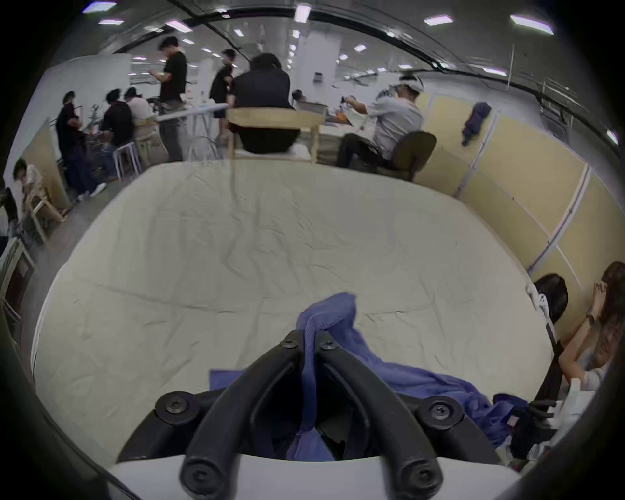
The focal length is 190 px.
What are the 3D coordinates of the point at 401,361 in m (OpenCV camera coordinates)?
(0.154, 0.191, 0.259)

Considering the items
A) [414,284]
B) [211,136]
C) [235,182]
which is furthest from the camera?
[211,136]

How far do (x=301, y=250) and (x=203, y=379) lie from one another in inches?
12.16

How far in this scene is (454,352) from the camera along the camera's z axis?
0.273 m

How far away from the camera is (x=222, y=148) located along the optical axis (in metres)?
1.422

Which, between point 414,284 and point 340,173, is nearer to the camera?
point 414,284

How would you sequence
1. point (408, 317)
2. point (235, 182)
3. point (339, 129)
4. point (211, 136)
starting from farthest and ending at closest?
point (339, 129) > point (211, 136) > point (235, 182) > point (408, 317)

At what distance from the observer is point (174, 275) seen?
0.965 feet

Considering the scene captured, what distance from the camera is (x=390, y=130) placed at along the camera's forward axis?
116.0 cm

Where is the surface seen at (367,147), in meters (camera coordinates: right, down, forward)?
(0.464, -0.877, 1.365)

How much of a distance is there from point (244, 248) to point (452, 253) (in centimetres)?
63.2

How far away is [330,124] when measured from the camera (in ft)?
7.131

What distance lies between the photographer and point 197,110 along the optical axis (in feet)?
2.749

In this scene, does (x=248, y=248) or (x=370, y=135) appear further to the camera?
(x=370, y=135)

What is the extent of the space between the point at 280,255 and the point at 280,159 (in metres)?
0.801

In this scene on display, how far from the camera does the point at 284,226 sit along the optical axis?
1.467 feet

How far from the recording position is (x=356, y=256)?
41.7cm

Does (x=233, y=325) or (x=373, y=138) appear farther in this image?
(x=373, y=138)

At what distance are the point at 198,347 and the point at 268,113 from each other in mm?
912

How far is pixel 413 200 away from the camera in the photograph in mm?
751

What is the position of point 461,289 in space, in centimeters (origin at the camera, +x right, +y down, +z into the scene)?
(41.7, 10.7, 40.2)

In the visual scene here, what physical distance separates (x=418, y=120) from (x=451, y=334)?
5.150ft

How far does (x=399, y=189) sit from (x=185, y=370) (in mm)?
984
